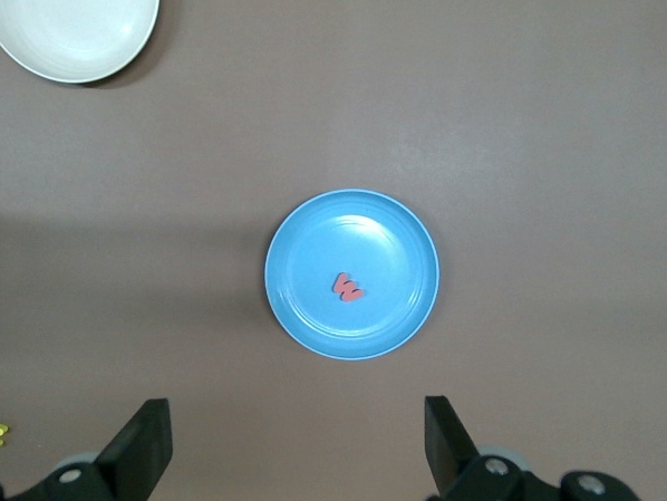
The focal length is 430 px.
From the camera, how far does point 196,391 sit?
535 millimetres

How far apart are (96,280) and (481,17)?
1.787ft

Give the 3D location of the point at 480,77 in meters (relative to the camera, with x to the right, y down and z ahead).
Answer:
(0.166, -0.196, 0.488)

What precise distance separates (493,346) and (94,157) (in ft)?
1.73

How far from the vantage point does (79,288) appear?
51.9 cm

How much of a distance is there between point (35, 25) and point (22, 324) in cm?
35.3

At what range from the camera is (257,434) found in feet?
1.78

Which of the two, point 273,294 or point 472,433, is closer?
point 273,294

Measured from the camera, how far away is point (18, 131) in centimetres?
49.6

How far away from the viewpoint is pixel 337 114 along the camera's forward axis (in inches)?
19.42

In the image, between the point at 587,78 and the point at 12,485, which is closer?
the point at 587,78

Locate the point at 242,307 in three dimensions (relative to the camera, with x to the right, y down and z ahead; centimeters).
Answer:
(-11.0, 6.9, 52.1)

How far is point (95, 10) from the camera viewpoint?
1.558ft

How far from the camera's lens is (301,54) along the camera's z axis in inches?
19.11

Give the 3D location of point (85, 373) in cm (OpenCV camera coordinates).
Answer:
(-31.1, 15.4, 53.3)

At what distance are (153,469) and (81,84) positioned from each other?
1.643 ft

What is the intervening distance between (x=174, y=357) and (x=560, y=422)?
0.48 meters

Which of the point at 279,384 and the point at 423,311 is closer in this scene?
the point at 423,311

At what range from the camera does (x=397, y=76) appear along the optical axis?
0.49 m

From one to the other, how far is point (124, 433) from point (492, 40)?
1.706ft

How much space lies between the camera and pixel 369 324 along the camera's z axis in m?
0.52
